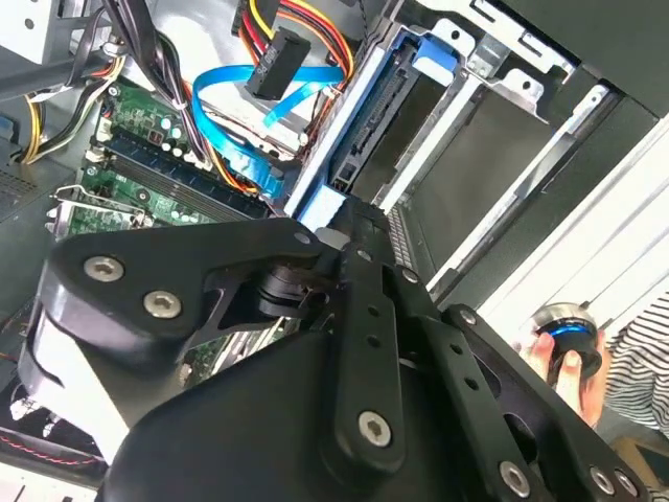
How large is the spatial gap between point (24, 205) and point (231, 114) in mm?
163

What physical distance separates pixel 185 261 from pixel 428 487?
60 millimetres

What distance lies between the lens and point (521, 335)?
43.4cm

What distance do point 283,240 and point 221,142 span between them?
0.069 metres

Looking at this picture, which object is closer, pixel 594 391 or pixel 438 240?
pixel 438 240

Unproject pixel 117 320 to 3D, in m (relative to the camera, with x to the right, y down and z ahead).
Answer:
(-0.033, 0.011, 0.064)

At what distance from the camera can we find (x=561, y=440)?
0.282ft

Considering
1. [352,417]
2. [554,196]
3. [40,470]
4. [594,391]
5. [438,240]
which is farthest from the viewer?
[594,391]

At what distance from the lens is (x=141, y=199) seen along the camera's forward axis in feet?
1.148

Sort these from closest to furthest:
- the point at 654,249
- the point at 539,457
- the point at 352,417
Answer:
1. the point at 352,417
2. the point at 539,457
3. the point at 654,249

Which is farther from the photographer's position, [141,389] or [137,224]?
[137,224]

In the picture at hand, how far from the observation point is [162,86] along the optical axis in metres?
0.249

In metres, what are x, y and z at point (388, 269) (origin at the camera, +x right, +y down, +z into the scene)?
(0.017, 0.006, 0.125)

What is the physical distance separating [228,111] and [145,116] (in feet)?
0.204

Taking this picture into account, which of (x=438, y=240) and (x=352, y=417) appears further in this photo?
(x=438, y=240)

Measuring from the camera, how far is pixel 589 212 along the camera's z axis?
0.369 meters

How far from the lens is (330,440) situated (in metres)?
0.061

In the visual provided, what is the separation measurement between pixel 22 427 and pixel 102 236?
322 mm

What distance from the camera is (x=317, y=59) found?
0.958ft

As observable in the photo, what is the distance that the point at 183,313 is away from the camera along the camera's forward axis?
72 millimetres

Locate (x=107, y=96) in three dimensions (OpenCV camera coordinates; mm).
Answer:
(-167, -113, 304)

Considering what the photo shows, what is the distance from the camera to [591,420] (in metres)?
0.423

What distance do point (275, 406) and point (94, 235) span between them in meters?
0.046
